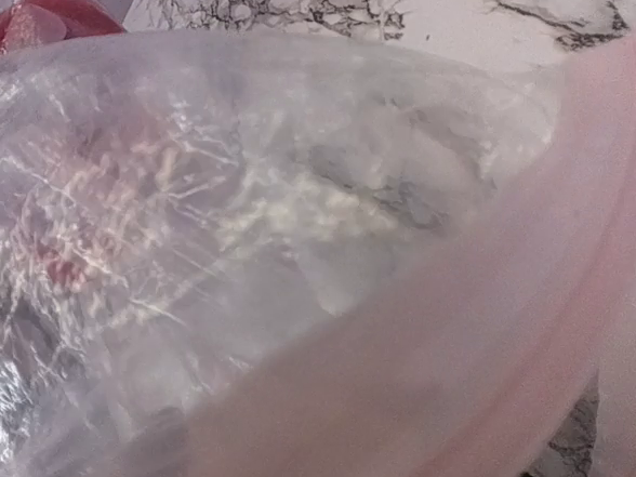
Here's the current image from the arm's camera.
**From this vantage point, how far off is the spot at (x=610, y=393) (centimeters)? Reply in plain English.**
The camera is 6.6 centimeters from the spot at (x=610, y=393).

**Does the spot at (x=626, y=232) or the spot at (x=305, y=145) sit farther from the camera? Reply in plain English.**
The spot at (x=305, y=145), it's more distant.

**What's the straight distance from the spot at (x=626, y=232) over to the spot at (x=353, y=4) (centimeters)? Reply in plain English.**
Roughly 12.5 centimeters.

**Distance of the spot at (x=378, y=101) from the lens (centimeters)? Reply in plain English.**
Depth: 11.9 centimeters.

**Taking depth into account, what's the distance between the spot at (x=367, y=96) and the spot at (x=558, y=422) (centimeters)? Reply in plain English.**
About 11.5 centimeters.

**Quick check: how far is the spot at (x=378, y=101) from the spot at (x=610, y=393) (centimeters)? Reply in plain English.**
The distance is about 11.1 centimeters.

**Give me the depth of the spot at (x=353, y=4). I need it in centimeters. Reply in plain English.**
The camera is 12.9 centimeters from the spot at (x=353, y=4).

